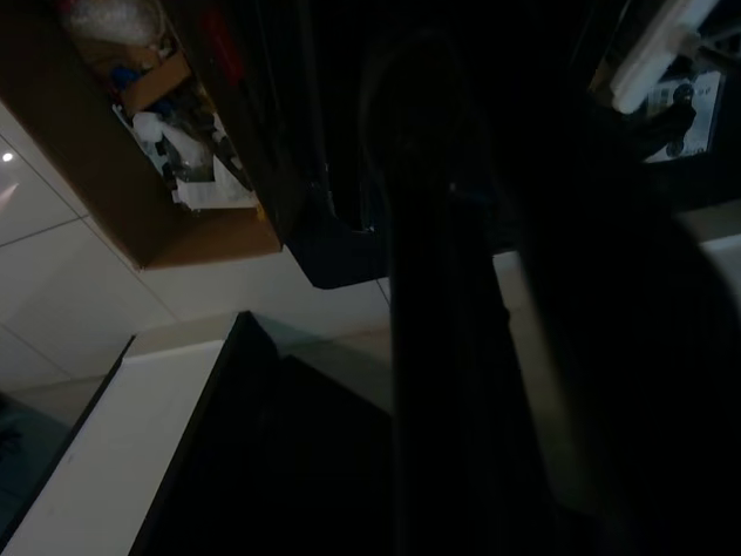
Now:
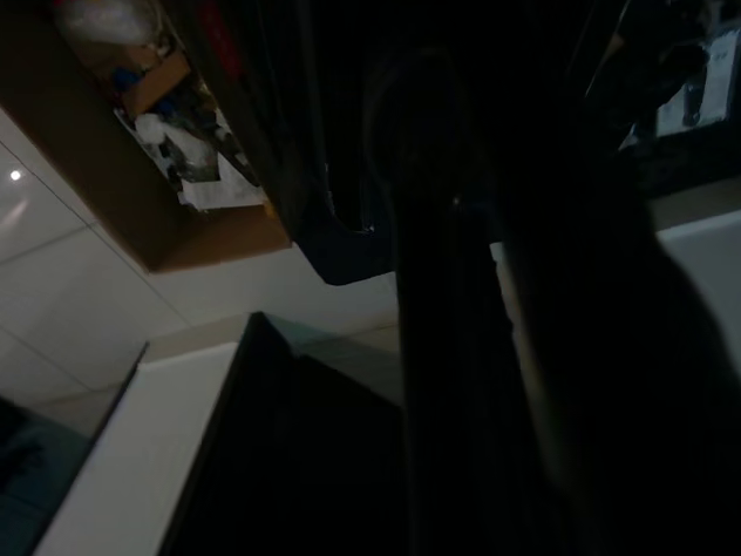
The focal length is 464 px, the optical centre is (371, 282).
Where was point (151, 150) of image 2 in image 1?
[147, 148]
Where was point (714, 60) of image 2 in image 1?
[698, 94]
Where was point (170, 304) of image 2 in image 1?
[159, 299]
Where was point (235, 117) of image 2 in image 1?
[231, 123]
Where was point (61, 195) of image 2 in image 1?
[55, 186]
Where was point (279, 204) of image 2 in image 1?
[270, 208]
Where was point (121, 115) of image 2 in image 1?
[119, 111]
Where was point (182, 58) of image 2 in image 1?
[182, 60]
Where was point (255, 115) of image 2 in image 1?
[252, 121]
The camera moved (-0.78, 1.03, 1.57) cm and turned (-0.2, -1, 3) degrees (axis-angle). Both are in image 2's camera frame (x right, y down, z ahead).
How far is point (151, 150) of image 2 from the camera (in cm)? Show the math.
Same point in image 1: (147, 148)
Lens distortion: small
With the camera's turn undone = (147, 148) rotated by (0.2, 1, -3) degrees = (150, 159)
Shift in y = 159 − 150 = 9 px, too small to triangulate
Depth by eye ≈ 77.1 cm
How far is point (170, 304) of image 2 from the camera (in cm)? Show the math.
Same point in image 1: (159, 299)
Lens distortion: small
With the camera's turn undone = (159, 299) rotated by (0.2, 1, -3) degrees = (170, 308)
Shift in y = 308 − 304 = 4 px, too small to triangulate
Depth by eye ≈ 108.6 cm
